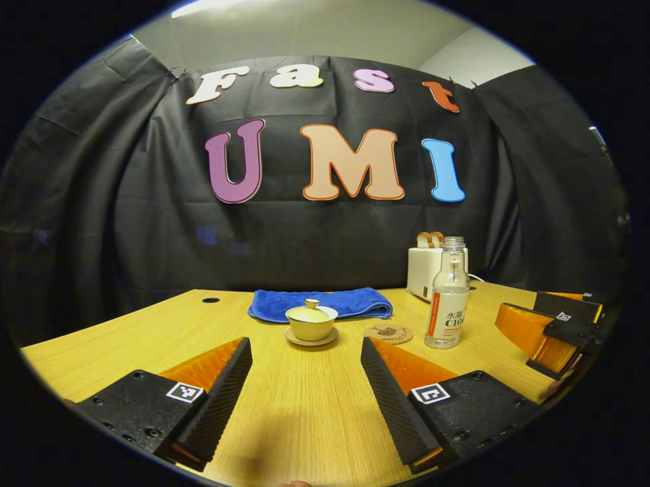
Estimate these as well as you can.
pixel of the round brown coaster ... (388, 333)
